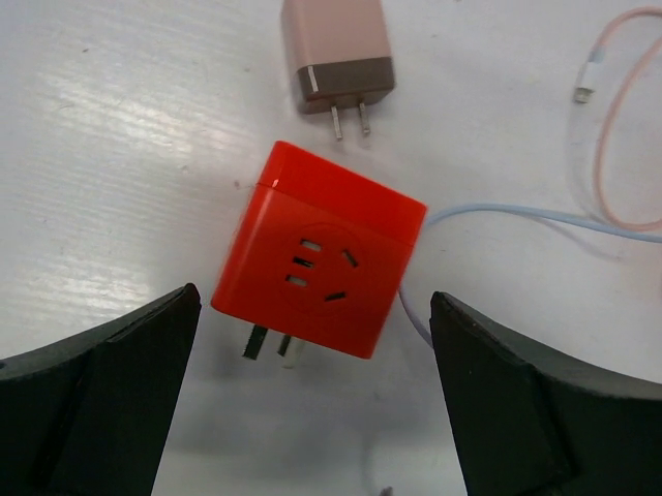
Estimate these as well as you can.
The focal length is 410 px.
Input: Could you estimate how far the small pink-brown charger plug at (339,52) is from the fingertips of the gripper?
[A] 4.0 cm
[B] 9.8 cm
[C] 6.3 cm
Output: B
Input: L/R offset to the red cube socket adapter at (331,238) from the tips? [cm]
Output: Right by 0.6 cm
Input: how far ahead along the gripper direction is the red cube socket adapter at (331,238)
[cm]
Output: 0.6 cm
